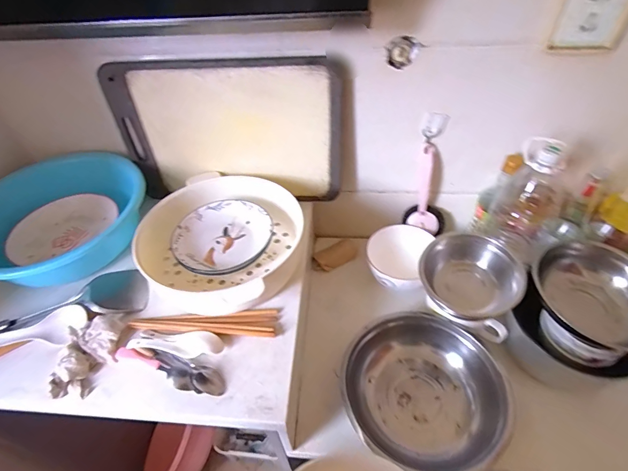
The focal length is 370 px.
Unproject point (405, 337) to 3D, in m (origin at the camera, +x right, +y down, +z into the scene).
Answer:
(0.160, 0.180, 0.652)

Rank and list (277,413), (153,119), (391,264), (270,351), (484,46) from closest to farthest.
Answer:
1. (277,413)
2. (270,351)
3. (484,46)
4. (153,119)
5. (391,264)

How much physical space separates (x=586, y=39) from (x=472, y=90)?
0.541 feet

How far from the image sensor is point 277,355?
549 mm

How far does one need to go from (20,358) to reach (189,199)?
36.6 cm

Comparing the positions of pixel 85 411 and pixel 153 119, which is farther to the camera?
pixel 153 119

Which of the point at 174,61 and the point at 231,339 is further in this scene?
the point at 174,61

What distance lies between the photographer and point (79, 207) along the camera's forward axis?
74.1 centimetres

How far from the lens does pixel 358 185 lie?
30.90 inches

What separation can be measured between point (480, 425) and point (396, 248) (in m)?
0.36

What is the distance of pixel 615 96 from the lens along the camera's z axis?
0.63 metres

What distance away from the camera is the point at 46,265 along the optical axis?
1.823 feet

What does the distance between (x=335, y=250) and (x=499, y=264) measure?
1.130 feet

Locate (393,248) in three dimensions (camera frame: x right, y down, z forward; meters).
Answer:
(0.170, 0.028, 0.797)

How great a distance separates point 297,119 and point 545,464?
0.69m

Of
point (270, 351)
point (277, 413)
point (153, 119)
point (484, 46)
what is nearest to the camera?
point (277, 413)

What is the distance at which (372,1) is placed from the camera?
46.1 centimetres

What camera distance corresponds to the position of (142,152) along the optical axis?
73.0cm

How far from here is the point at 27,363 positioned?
54.1cm

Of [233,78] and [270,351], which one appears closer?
[270,351]

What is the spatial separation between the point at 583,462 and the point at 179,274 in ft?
2.36

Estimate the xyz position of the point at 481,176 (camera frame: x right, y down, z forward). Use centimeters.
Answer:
(33.6, -11.8, 75.0)

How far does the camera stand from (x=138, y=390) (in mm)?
519
